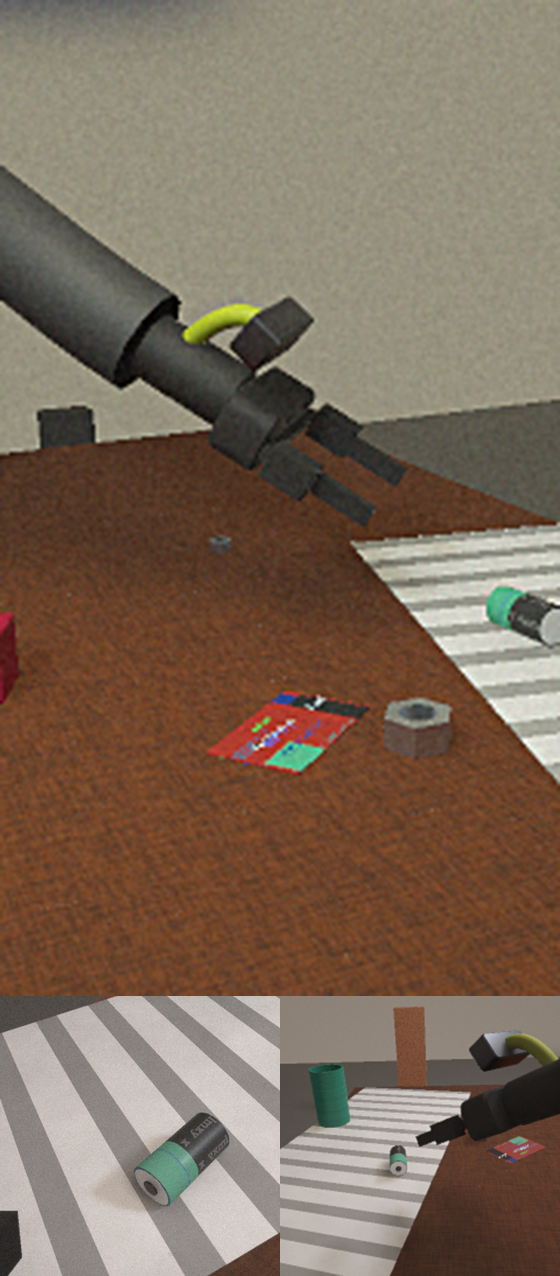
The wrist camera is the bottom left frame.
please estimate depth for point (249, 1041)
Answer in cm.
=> 31.0 cm
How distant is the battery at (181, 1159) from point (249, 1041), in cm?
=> 14.8 cm
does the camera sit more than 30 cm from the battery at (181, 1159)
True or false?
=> False
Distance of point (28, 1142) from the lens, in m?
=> 0.270 m
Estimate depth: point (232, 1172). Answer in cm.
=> 22.5 cm
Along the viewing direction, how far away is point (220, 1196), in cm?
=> 21.6 cm
